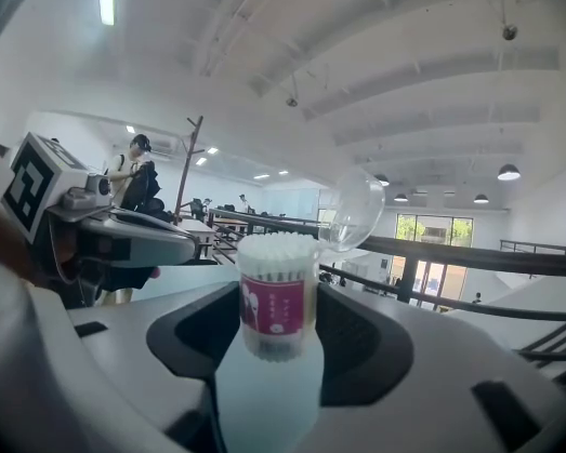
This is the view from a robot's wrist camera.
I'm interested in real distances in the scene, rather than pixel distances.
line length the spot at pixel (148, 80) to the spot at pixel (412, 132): 5.9 m
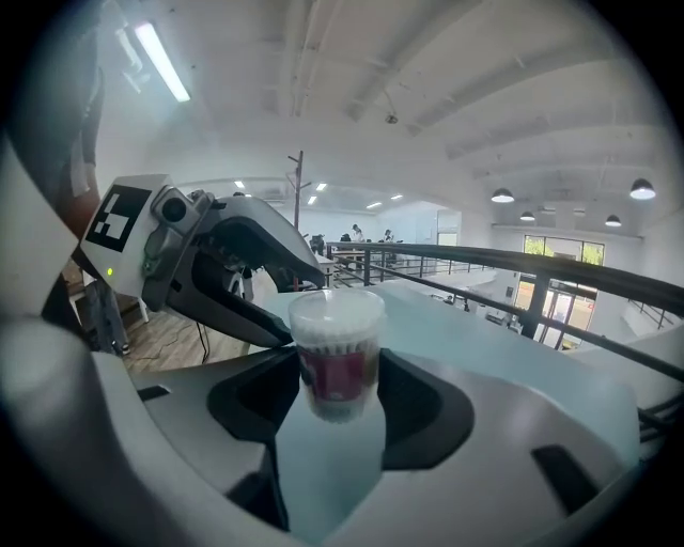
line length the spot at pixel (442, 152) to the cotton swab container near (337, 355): 5.6 m
